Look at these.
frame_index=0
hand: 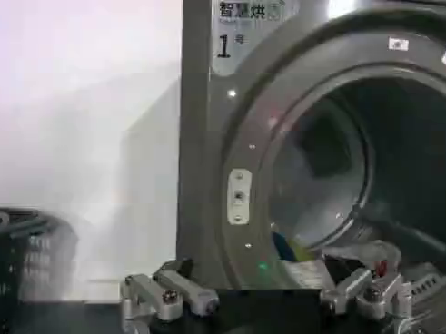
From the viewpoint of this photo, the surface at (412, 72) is 18.5 cm away.
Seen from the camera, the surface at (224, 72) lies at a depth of 15.5 cm.
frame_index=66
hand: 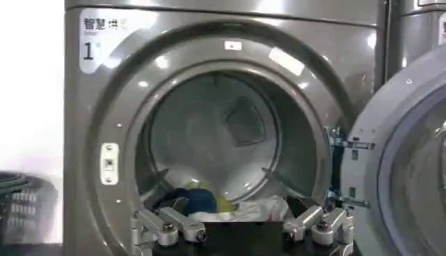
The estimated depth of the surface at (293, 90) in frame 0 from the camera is 16.6 cm.
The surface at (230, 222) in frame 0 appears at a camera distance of 17.7 cm.
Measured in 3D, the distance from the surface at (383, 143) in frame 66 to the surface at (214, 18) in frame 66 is 20.0 cm.
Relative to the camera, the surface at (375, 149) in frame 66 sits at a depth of 20.1 cm.
